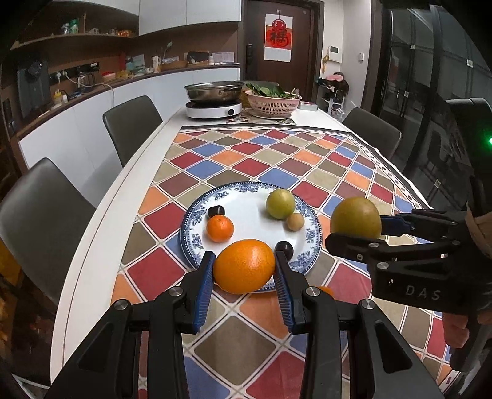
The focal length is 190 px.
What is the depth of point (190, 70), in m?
1.45
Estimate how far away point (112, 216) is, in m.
0.32
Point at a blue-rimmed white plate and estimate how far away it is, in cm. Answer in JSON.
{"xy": [243, 200], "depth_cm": 34.6}
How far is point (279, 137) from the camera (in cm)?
59.0
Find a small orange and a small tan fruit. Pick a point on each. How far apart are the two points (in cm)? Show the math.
Small orange: at (219, 226), depth ≈ 26.3 cm
Small tan fruit: at (296, 219), depth ≈ 28.8 cm
Difference in the image plane ≈ 11.7 cm
Depth difference = 28.8 − 26.3 = 2.5 cm
Distance = √(difference in the image plane² + depth difference²) = √(11.7² + 2.5²) = 12.0 cm
